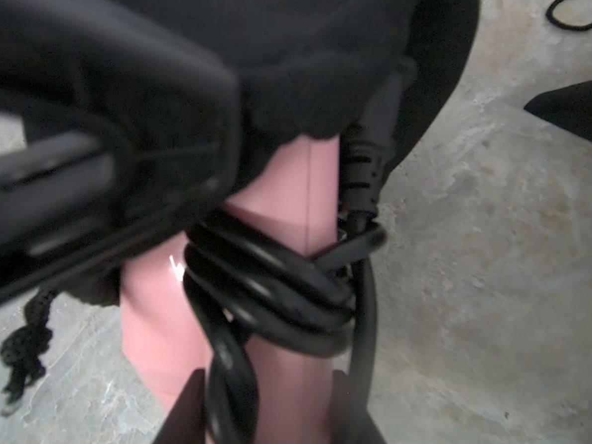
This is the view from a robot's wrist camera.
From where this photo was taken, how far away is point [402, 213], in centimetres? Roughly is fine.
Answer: 23 cm
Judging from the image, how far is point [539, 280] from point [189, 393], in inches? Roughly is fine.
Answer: 8 in
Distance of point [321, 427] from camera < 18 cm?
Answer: yep
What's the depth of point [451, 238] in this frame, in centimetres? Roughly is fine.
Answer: 22 cm
